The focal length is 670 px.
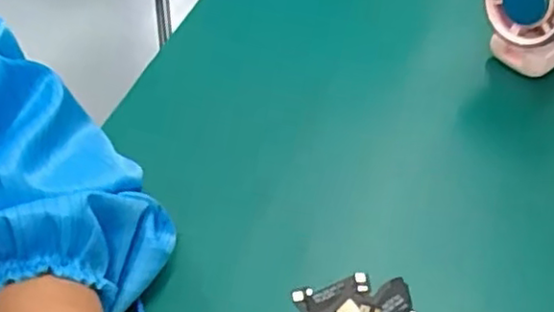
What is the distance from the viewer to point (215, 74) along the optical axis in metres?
0.638

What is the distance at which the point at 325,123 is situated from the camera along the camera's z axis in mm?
629

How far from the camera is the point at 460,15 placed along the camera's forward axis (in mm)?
563

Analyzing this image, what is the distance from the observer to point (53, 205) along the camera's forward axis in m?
0.281

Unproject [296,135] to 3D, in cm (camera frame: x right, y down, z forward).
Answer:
(1.8, -1.9, 63.8)

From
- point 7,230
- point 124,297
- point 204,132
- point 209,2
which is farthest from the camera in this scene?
point 204,132

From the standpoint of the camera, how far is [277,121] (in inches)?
24.89

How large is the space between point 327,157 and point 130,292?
34.3cm

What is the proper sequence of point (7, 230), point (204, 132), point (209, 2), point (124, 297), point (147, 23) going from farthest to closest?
point (147, 23), point (204, 132), point (209, 2), point (124, 297), point (7, 230)

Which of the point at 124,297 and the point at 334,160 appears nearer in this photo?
the point at 124,297

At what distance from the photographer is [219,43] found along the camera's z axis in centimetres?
62.3

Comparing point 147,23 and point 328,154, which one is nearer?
point 328,154

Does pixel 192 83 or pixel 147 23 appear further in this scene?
pixel 147 23

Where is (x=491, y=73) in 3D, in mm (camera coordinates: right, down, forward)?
(152, -59, 475)

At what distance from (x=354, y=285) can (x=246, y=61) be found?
0.318 m

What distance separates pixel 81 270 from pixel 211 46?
0.376 metres

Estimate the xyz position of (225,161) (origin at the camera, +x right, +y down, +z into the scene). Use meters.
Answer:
(-0.052, 0.006, 0.679)

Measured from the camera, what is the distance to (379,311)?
33.7cm

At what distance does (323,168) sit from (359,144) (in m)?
0.045

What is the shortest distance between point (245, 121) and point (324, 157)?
8.3 cm

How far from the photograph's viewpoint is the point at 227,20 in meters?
0.616

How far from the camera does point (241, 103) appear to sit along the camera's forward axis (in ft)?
2.086

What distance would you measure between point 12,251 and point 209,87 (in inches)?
15.39
